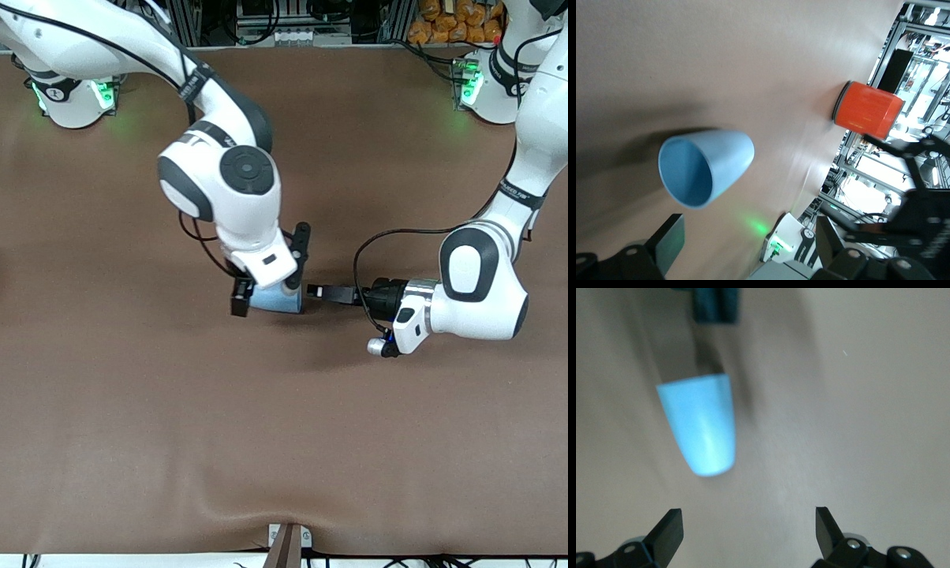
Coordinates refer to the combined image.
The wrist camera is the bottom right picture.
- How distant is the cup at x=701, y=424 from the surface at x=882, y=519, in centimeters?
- Approximately 30.6 cm.
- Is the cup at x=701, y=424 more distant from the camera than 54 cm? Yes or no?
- No.
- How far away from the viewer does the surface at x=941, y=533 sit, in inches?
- Approximately 14.1 in.
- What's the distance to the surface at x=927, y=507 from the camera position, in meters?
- 0.346 m.
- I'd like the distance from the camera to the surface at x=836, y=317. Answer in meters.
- The depth is 0.279 m.
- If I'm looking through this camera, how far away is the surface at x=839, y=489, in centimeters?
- 32.5 cm, roughly.
